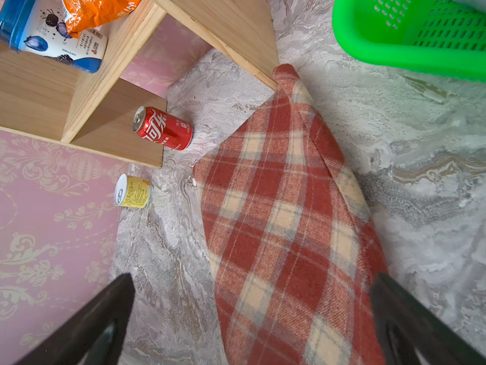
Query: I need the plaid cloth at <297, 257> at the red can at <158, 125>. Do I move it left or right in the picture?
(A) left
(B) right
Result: (A)
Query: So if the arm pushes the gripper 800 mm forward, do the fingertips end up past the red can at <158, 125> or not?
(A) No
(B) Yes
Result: (B)
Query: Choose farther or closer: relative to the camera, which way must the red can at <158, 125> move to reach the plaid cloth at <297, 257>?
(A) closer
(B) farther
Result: (A)
